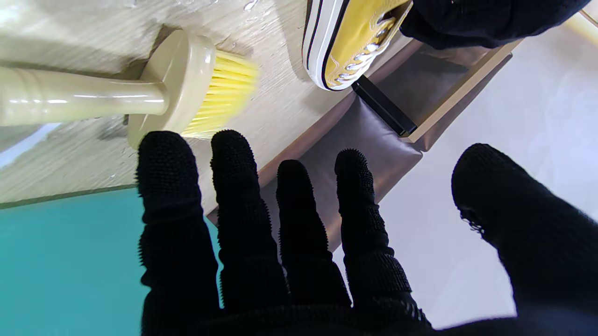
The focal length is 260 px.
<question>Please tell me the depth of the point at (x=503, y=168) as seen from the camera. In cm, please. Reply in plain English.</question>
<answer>The point at (x=503, y=168) appears at a camera distance of 6.9 cm.</answer>
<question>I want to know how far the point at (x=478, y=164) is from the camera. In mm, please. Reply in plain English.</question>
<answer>The estimated depth of the point at (x=478, y=164) from the camera is 73 mm.</answer>
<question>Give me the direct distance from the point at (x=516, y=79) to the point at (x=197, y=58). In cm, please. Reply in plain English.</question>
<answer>The distance separating the point at (x=516, y=79) and the point at (x=197, y=58) is roughly 78.9 cm.</answer>
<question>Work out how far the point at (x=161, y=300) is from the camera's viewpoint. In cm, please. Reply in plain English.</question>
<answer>The distance between the lens and the point at (x=161, y=300) is 7.8 cm.</answer>
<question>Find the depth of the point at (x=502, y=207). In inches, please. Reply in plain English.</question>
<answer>From where the picture was taken, the point at (x=502, y=207) is about 2.5 in away.</answer>
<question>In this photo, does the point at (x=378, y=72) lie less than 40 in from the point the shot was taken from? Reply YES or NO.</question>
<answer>YES</answer>
